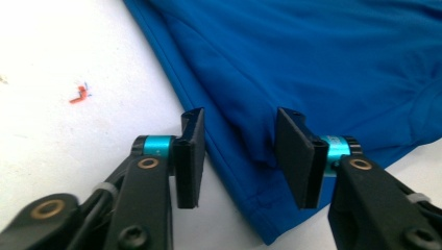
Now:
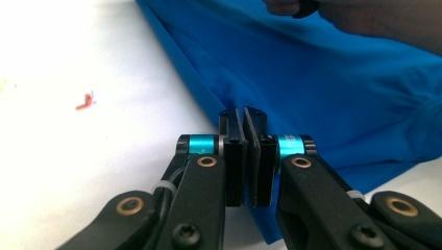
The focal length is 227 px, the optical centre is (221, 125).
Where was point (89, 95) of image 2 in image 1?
[82, 87]
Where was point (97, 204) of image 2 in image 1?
hidden
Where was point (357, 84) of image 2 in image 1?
[358, 71]
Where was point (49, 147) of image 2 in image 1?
[44, 145]
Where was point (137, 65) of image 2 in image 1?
[132, 53]
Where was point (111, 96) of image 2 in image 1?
[106, 88]
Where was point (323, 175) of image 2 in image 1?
on the gripper
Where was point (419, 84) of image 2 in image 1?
[418, 70]
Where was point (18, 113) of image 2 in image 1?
[5, 108]
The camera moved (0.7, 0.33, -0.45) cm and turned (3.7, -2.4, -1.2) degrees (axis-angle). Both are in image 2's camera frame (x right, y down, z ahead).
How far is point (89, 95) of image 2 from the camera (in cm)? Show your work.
Match in image 1: (82, 87)
Lens distortion: small
Corrected for the turn = (82, 87) rotated by (-3.7, 2.4, 1.2) degrees = (97, 100)
Shift in x = 97 - 89 = 8 px, too small to triangulate
Depth by eye ≈ 12.8 cm
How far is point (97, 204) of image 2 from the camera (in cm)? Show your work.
Match in image 1: hidden, so can't triangulate
Depth by eye ≈ 9.7 cm
